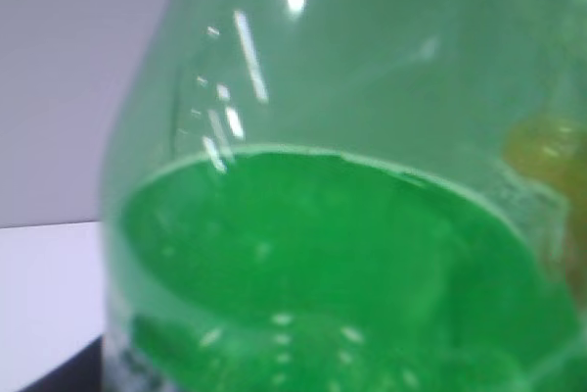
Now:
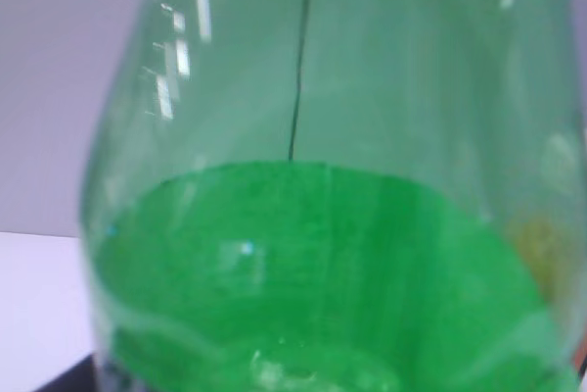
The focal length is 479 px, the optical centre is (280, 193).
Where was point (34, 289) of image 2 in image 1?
out of view
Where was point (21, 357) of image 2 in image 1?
out of view
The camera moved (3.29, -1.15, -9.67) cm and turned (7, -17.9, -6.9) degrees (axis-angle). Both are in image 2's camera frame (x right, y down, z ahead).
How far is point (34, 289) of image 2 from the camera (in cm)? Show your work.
Match in image 1: out of view, so can't triangulate
Depth ≈ 36.0 cm
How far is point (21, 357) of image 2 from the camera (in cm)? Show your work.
Match in image 1: out of view, so can't triangulate
Depth ≈ 30.2 cm
